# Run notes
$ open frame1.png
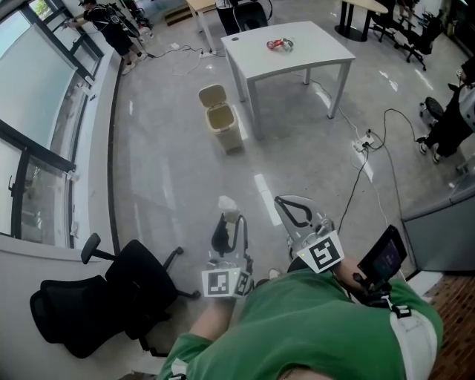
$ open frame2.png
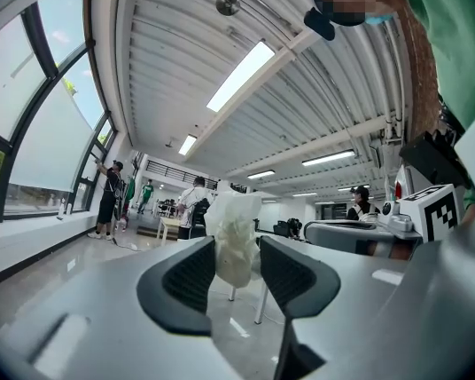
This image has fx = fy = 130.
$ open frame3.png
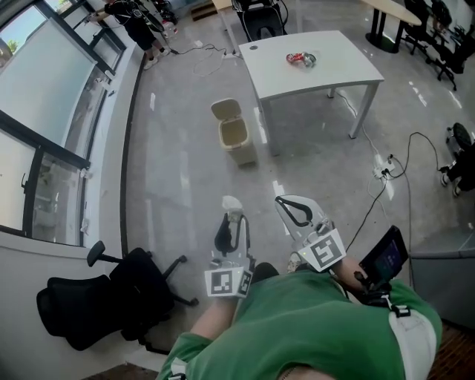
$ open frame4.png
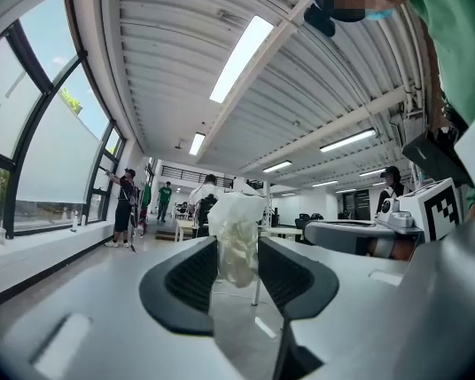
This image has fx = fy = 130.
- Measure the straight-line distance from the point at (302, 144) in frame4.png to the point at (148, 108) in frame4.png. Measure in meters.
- 3.50 m.
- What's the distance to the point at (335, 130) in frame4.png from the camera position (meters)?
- 2.11 m.
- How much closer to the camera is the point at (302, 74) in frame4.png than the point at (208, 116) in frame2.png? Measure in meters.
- 1.08 m.
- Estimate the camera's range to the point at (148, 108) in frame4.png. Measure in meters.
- 2.10 m.
